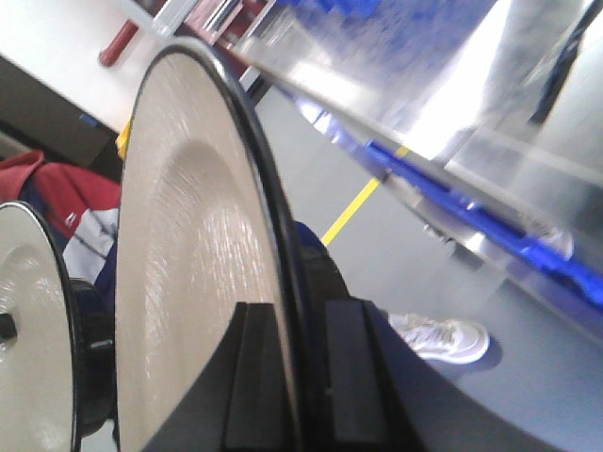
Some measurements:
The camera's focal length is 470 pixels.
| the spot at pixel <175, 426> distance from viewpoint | 7.1 centimeters. |
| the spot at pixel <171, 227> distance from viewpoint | 22.5 centimeters. |
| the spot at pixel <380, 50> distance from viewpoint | 52.4 centimeters. |
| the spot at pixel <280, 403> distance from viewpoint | 7.8 centimeters. |
